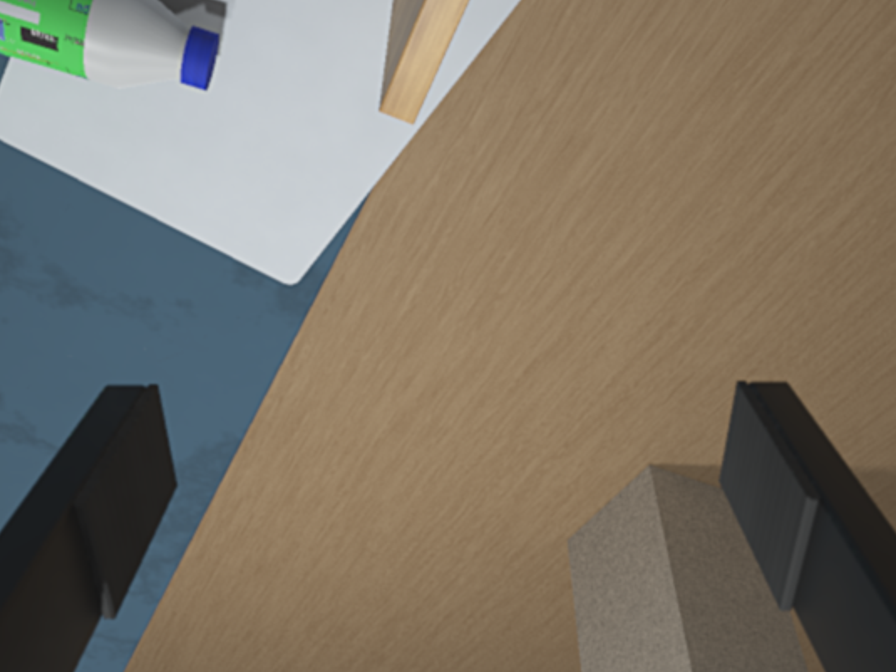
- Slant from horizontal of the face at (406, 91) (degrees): 0
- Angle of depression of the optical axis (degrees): 46
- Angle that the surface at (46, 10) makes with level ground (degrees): 29
